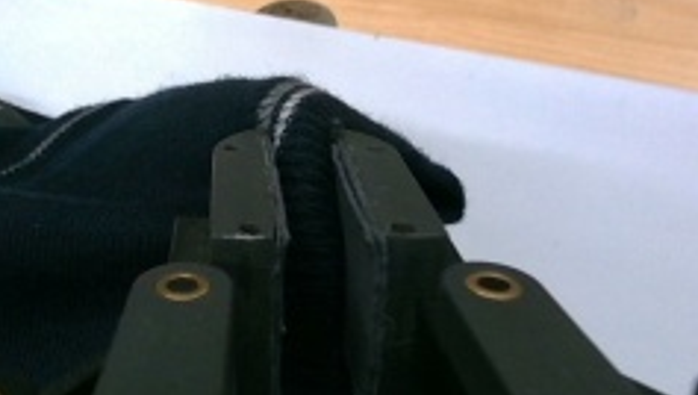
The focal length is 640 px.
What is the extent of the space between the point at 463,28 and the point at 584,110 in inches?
3.35

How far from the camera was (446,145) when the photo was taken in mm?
257

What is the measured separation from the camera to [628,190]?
24.2cm

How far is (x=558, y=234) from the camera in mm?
234

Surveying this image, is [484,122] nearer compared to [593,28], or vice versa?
[484,122]

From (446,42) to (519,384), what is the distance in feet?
0.906

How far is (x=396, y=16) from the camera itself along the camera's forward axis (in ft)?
1.086

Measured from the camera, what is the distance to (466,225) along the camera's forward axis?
0.237 m

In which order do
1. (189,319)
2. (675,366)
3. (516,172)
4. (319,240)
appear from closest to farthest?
(189,319) → (319,240) → (675,366) → (516,172)

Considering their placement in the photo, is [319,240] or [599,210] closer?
[319,240]

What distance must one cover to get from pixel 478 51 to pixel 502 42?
0.013 m

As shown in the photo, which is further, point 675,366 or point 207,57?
point 207,57

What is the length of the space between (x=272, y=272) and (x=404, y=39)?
229mm

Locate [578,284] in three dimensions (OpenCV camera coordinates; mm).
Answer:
(72, 27, 224)

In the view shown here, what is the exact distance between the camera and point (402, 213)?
0.276 ft

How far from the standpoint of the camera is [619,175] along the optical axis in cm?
24.6

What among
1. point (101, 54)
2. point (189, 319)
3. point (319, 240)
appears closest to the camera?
point (189, 319)

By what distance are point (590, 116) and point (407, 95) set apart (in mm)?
69

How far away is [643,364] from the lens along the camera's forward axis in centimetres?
21.0

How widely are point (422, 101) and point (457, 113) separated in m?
0.015

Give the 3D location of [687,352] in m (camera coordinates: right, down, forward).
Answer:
(0.098, 0.045, 0.211)

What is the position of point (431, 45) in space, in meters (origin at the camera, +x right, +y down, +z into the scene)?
(0.036, -0.067, 0.288)

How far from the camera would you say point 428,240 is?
0.261 feet
